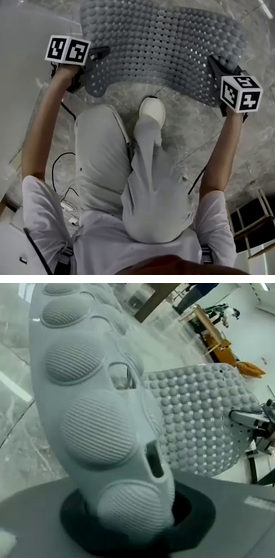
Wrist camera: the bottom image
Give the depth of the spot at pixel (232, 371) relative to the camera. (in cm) 29.7 cm or so.
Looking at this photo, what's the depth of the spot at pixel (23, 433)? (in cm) Roughly 16.3 cm from the viewpoint.
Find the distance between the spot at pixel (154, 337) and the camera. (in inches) That's 24.2 in.
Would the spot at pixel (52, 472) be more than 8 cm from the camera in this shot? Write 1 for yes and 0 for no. 1
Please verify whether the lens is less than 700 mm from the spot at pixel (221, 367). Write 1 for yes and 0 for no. 1
